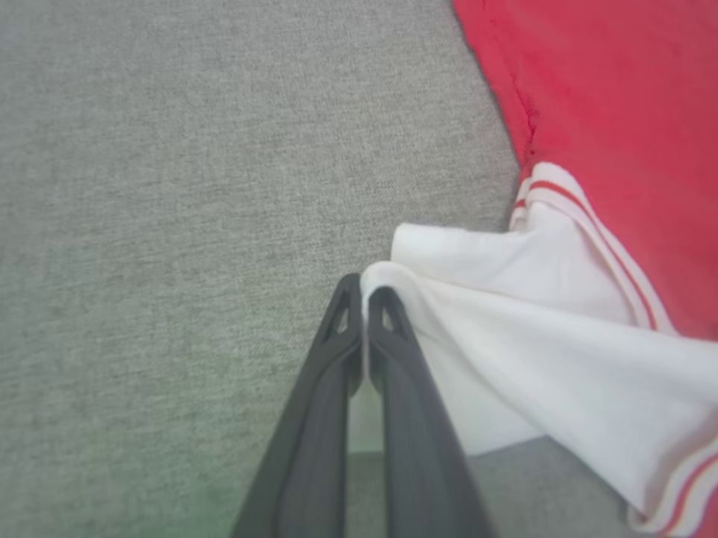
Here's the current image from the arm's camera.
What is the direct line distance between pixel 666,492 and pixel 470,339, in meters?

It's about 0.07 meters.

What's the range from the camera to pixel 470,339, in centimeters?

It's about 10 centimeters away.

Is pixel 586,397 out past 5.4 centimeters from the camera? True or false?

True

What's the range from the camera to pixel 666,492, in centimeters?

Looks like 9 centimeters.

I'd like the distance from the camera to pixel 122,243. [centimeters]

Its depth is about 12 centimeters.

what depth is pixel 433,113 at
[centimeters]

The camera is 14 centimeters from pixel 433,113.

